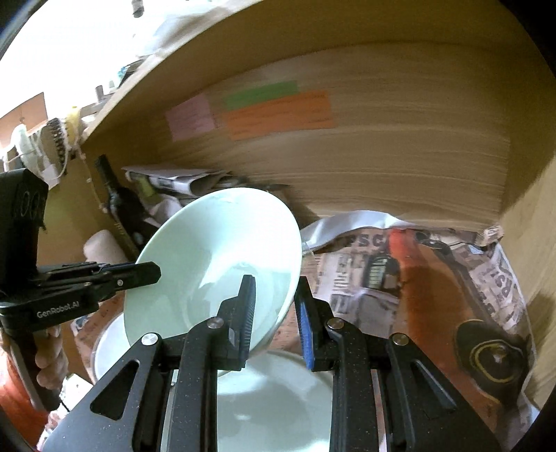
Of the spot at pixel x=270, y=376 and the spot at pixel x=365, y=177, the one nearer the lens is the spot at pixel x=270, y=376.
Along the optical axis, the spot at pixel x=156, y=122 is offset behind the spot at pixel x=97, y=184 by 9 centimeters.
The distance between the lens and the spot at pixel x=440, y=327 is 18 centimeters.
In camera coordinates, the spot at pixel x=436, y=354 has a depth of 16 centimeters.
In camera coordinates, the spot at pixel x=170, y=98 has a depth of 32 centimeters.
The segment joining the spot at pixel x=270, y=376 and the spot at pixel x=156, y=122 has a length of 59 centimeters.
